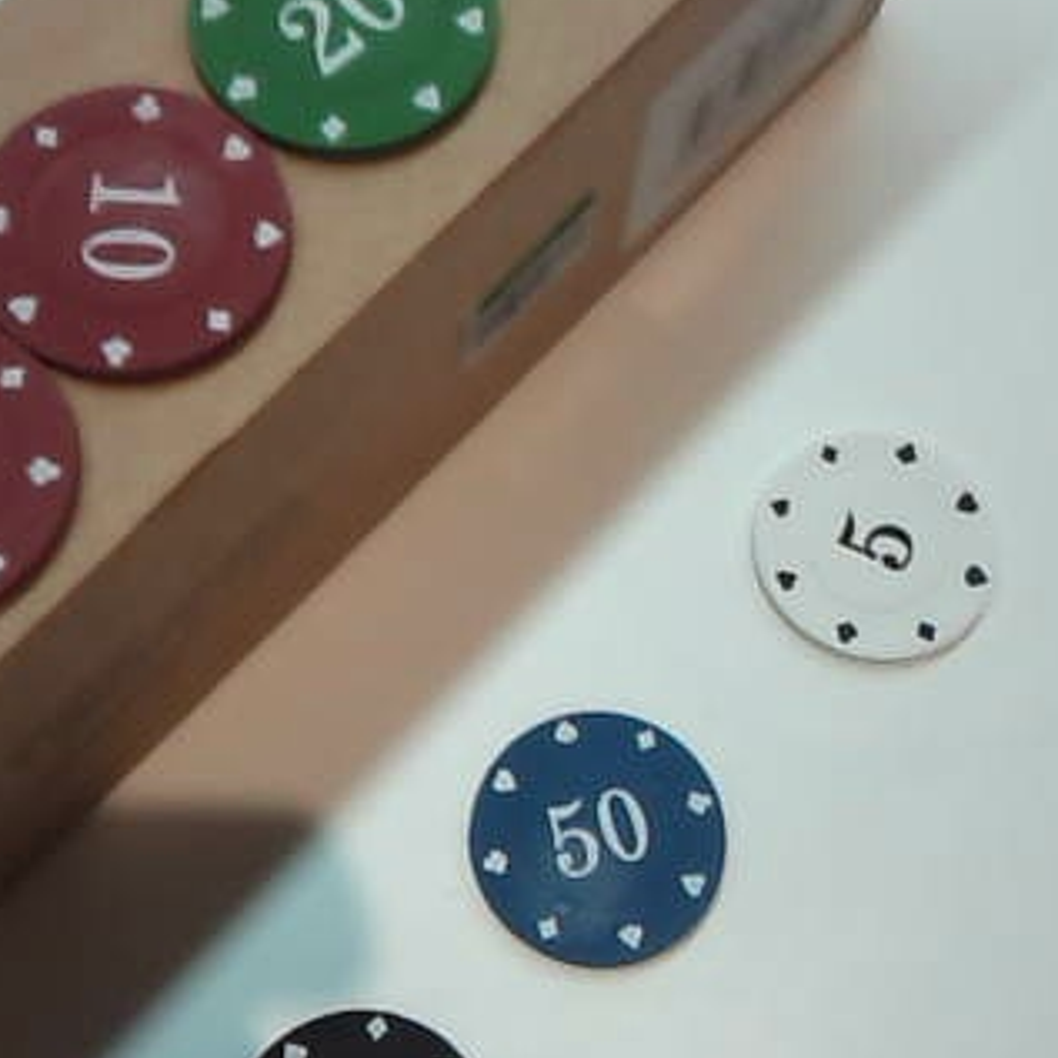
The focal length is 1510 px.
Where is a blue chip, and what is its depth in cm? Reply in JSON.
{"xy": [602, 839], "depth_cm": 22.7}
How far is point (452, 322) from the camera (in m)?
0.20
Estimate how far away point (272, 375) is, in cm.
17.7
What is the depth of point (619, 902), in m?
0.22
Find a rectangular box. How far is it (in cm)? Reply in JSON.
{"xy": [108, 665], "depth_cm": 19.3}
